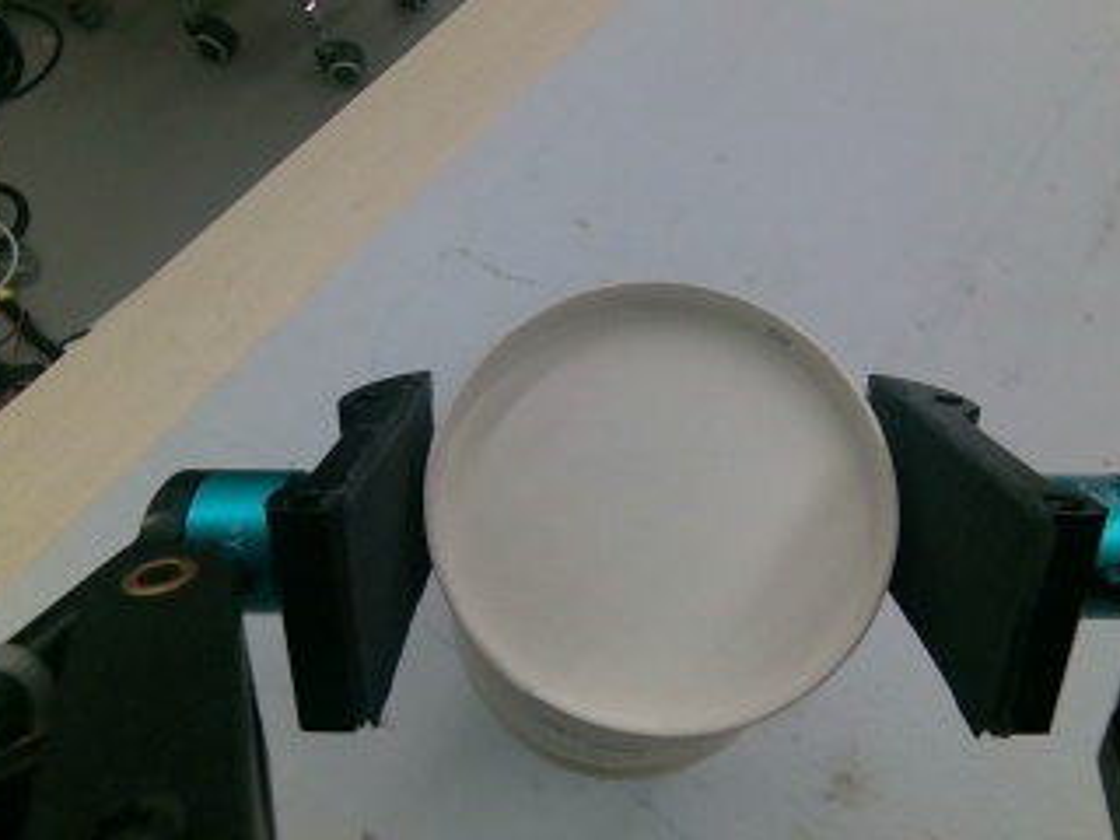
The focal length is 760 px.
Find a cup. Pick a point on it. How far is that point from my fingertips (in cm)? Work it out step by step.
Where the fingertips would meet: at (646, 470), depth ~ 11.4 cm
Cup: at (610, 726), depth ~ 6.9 cm
Forward = object depth - fingertip depth = 6.9 - 11.4 = -4.5 cm
Right of the fingertips ~ -0.7 cm
Down from the fingertips ~ 2.0 cm
Distance = sqrt(forward**2 + right**2 + down**2) = sqrt((-4.5)**2 + (-0.7)**2 + 2.0**2) = 5.0 cm
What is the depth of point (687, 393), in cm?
8.2
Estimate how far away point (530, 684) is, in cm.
7.1
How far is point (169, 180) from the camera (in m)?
1.094
